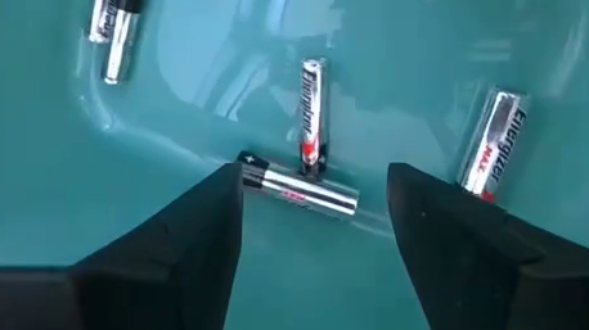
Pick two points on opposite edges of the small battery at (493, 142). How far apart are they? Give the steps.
Real span: about 1.3 cm
Edge pixels: (474, 135), (512, 150)
Span in pixels = sqrt((512 - 474)^2 + (150 - 135)^2) = 41 px
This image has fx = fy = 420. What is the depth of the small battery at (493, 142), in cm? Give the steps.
Depth = focal length * real span / span in pixels = 420 * 1.3 / 41 = 13.3 cm
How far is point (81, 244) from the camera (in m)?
0.146
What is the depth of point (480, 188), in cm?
14.9
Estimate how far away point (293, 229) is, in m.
0.172
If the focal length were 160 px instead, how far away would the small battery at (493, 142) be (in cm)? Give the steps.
Depth = focal length * real span / span in pixels = 160 * 1.3 / 41 = 5.1 cm
